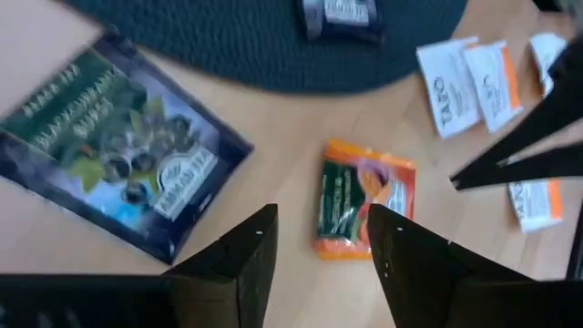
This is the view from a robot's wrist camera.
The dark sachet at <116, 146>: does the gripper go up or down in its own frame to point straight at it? up
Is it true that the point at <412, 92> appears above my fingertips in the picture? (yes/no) yes
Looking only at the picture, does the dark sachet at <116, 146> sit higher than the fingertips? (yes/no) yes
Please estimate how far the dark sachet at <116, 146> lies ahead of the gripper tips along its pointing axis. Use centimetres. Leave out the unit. 1.6
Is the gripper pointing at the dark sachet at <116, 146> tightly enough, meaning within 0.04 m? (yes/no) no
